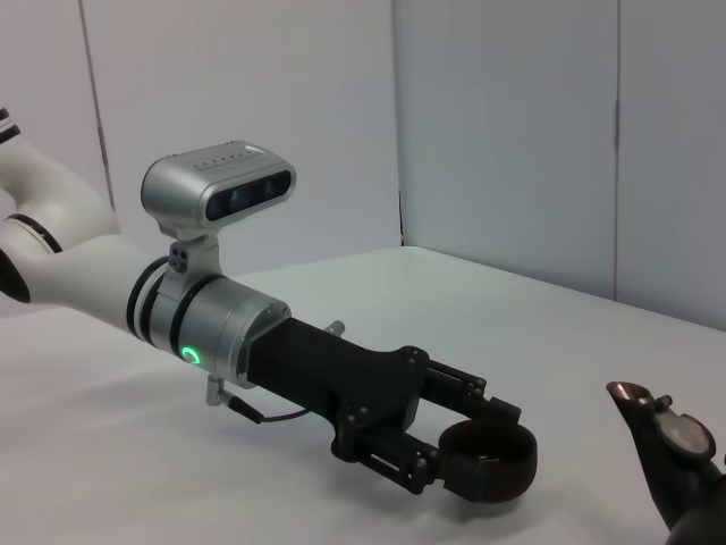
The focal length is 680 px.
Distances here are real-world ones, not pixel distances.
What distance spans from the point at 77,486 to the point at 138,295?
0.400 feet

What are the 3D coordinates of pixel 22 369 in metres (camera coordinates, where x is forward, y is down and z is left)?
(0.622, 0.086, 0.312)

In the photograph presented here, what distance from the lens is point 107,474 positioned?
0.43 meters

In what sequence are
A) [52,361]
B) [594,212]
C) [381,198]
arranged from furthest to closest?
[381,198]
[594,212]
[52,361]

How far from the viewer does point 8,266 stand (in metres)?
0.44

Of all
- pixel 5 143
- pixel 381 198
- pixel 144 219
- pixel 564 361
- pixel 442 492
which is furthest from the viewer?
pixel 381 198

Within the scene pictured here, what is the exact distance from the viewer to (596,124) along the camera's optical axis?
69.6 centimetres

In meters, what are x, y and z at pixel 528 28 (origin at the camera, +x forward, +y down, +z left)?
(0.747, -0.264, -0.170)

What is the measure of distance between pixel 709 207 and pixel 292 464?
428mm

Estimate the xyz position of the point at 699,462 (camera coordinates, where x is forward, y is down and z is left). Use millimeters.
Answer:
(270, 73, -128)

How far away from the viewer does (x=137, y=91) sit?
31.84 inches

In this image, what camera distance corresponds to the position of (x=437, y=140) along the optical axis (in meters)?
0.92

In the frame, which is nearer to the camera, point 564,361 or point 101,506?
point 101,506

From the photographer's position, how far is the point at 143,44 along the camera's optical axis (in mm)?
800

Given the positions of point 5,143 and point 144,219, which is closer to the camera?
point 5,143

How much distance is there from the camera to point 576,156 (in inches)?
28.63

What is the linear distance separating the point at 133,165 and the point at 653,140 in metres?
0.58

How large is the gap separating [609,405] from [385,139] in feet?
1.94

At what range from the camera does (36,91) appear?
2.490 ft

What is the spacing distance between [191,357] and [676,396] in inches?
13.33

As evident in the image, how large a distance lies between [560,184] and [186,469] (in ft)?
1.66

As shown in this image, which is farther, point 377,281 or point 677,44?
point 377,281

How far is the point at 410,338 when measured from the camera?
0.64 metres
